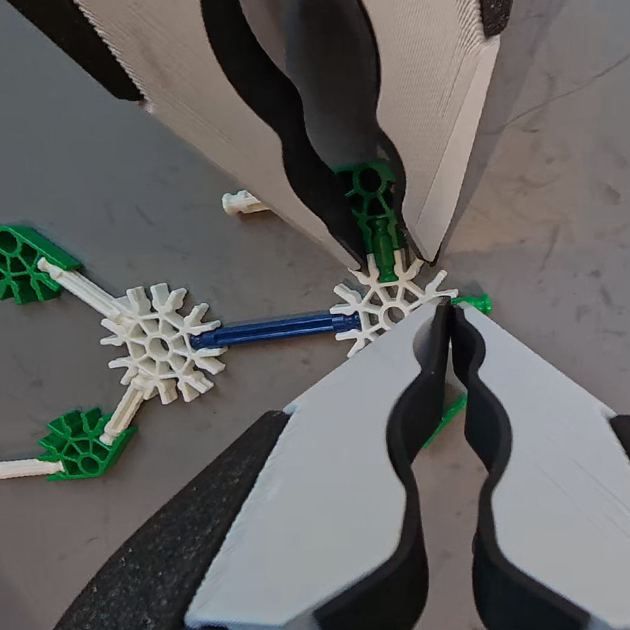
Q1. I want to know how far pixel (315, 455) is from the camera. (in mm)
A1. 89 mm

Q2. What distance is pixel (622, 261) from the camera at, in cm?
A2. 13.7 cm

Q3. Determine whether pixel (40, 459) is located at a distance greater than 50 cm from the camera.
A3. No

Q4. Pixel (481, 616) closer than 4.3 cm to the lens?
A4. No

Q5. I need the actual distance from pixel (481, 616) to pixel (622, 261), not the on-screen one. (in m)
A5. 0.108 m

